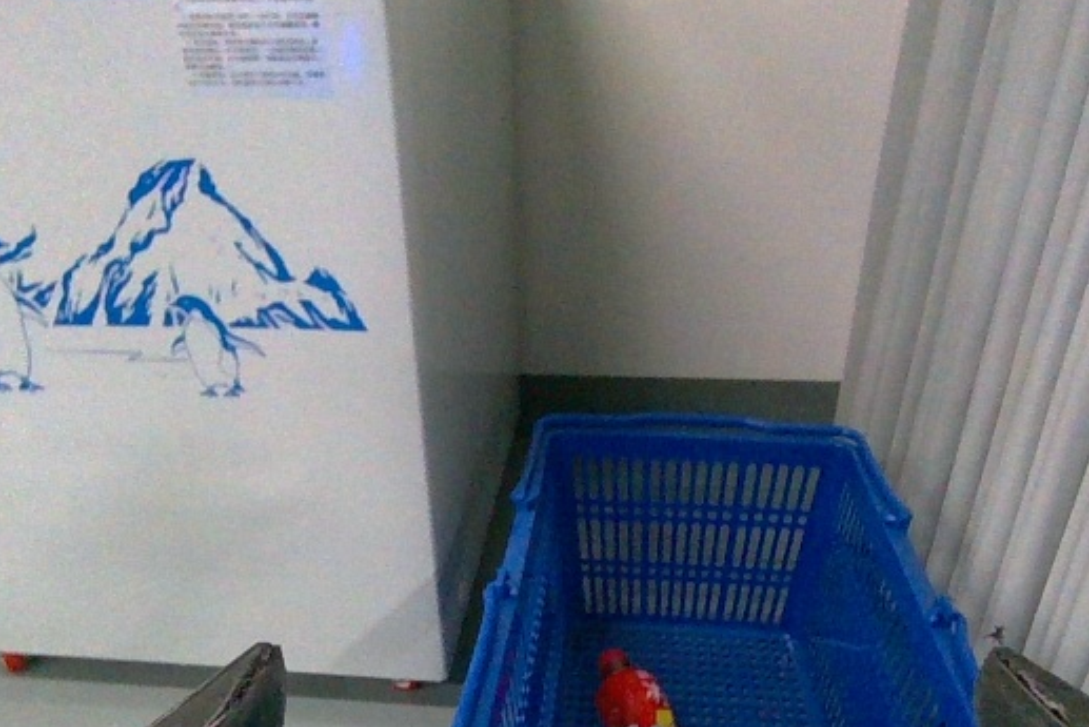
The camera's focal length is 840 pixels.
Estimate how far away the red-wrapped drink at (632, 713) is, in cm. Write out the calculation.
Real span: about 5.8 cm
Endpoints: (607, 726), (663, 698)
Apparent span = sqrt((663 - 607)^2 + (726 - 698)^2) = 63 px
Depth = focal length * real span / apparent span = 840 * 5.8 / 63 = 77.3 cm
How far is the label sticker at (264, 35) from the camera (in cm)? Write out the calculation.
Real span: about 9.3 cm
Endpoints: (180, 37), (328, 34)
Apparent span = sqrt((328 - 180)^2 + (37 - 34)^2) = 148 px
Depth = focal length * real span / apparent span = 840 * 9.3 / 148 = 52.8 cm
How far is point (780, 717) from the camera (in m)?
0.80
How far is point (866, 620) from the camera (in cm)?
70.1
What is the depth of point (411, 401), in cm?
64.3
